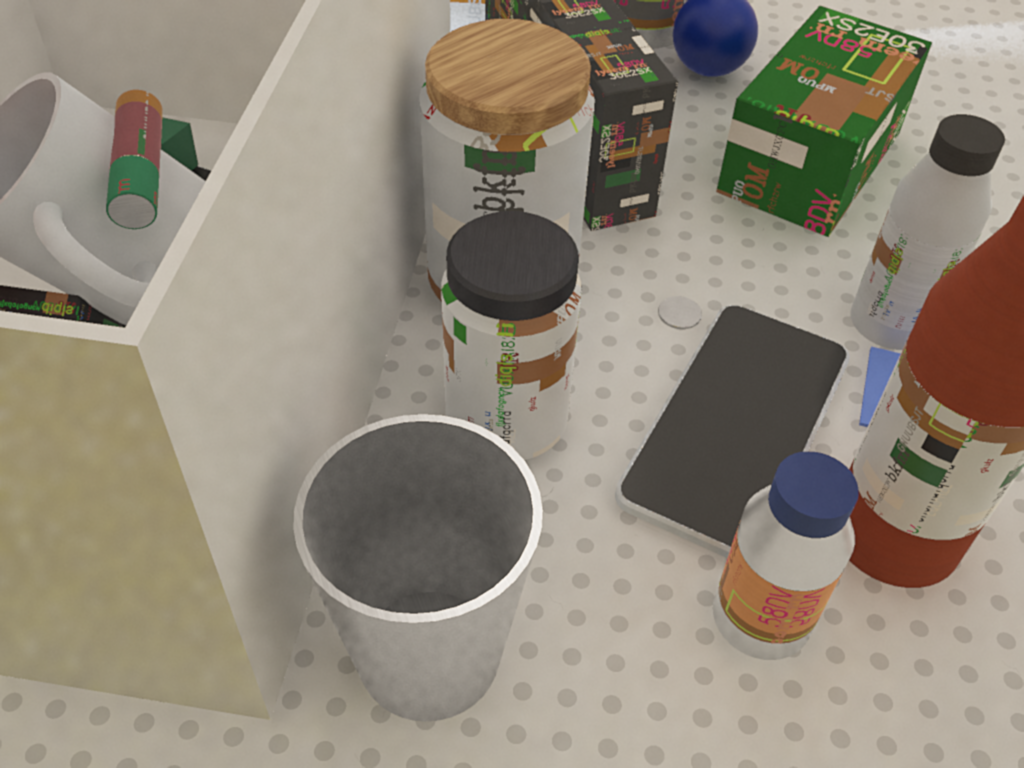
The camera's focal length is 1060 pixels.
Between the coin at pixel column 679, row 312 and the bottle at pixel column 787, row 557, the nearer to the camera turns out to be the bottle.
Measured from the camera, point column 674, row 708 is 431 millimetres away.
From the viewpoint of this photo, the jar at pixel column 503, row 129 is 471 millimetres away.
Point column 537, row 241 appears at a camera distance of 446 millimetres.
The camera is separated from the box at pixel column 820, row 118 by 584 millimetres.
